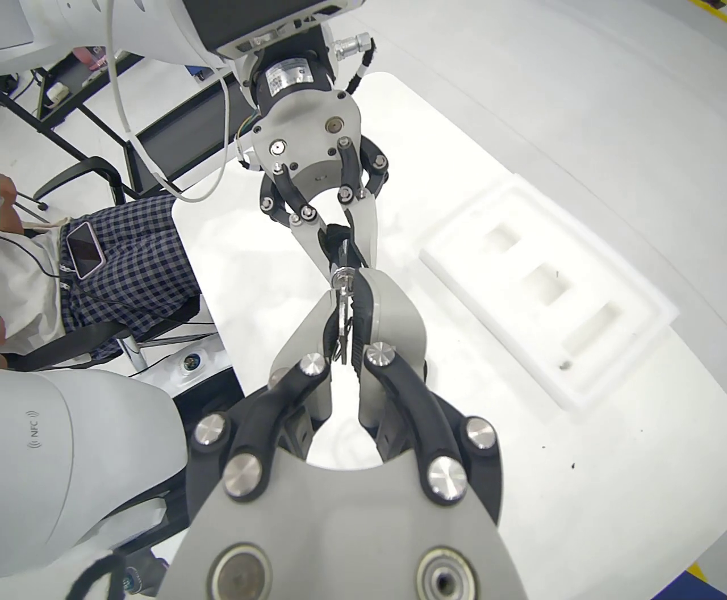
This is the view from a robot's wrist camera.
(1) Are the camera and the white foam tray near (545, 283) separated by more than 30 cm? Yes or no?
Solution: yes
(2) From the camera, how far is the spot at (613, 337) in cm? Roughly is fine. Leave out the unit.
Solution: 35
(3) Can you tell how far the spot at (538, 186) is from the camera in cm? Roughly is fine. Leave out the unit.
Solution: 111
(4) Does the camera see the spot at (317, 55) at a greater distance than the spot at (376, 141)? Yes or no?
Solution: no
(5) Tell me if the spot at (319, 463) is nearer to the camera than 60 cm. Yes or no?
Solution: yes
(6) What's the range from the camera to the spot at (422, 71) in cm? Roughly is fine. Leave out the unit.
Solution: 142
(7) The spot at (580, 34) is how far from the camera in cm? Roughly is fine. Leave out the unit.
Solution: 130
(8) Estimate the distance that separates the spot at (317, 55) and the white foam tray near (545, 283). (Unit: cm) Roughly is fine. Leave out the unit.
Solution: 40
